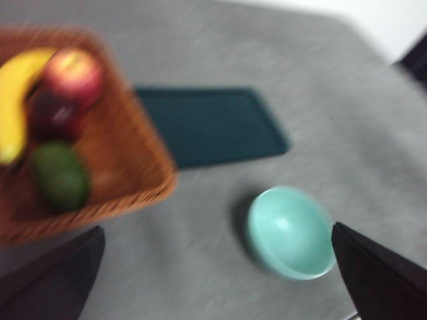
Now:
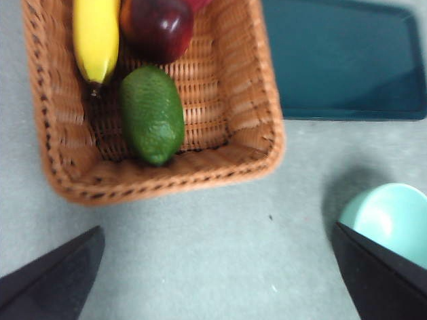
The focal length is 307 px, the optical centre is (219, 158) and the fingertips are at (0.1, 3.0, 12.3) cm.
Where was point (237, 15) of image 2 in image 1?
[116, 106]
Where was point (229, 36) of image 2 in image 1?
[114, 120]
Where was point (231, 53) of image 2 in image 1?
[120, 130]
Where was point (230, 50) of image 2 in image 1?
[118, 128]
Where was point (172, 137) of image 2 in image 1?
[80, 186]
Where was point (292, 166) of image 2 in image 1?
[197, 203]
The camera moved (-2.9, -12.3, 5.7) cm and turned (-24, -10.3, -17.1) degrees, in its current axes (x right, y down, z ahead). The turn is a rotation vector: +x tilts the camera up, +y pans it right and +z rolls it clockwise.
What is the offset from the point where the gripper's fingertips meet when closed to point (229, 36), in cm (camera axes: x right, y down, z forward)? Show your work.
In image 1: (114, 120)
Lens distortion: small
With the camera's turn undone = (114, 120) rotated by (24, 10.3, 17.1) degrees = (198, -47)
Parallax in y = -47 − 36 = -83 px
Pixels from centre = -47 − 158 = -205 px
Depth = (focal length × move down − pixels from centre × move ahead) ÷ parallax = (307 × (-12.3) − (-205) × 5.7) ÷ (-83) = (-3776.1 − (-1168.5)) ÷ (-83) = -2607.6 ÷ (-83) = 31.4 cm
Right of the camera = (x − centre x) × depth ÷ focal length = (229 − 219) × 31.4 ÷ 307 = 1.0 cm
Down from the camera = (y − centre y) × depth ÷ focal length = (36 − 158) × 31.4 ÷ 307 = -12.5 cm
From the fingertips = (right, down, depth) − fingertips = (1.0, -12.5, 31.4) − (0.1, 3.0, 12.3) = (0.9, -15.5, 19.1) cm
If I closed now, would that point be between the fingertips? no
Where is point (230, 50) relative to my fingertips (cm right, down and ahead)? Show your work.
In image 1: (118, 128)
Lens distortion: small
With the camera's turn undone = (118, 128) rotated by (24, 10.3, 17.1) degrees = (201, -35)
Parallax in y = -35 − 50 = -85 px
Pixels from centre = -35 − 158 = -193 px
Depth = (focal length × move down − pixels from centre × move ahead) ÷ parallax = (307 × (-12.3) − (-193) × 5.7) ÷ (-85) = (-3776.1 − (-1100.1)) ÷ (-85) = -2676 ÷ (-85) = 31.5 cm
Right of the camera = (x − centre x) × depth ÷ focal length = (230 − 219) × 31.5 ÷ 307 = 1.1 cm
Down from the camera = (y − centre y) × depth ÷ focal length = (50 − 158) × 31.5 ÷ 307 = -11.1 cm
From the fingertips = (right, down, depth) − fingertips = (1.1, -11.1, 31.5) − (0.1, 3.0, 12.3) = (1.0, -14.1, 19.2) cm
If I closed now, would that point be between the fingertips? no
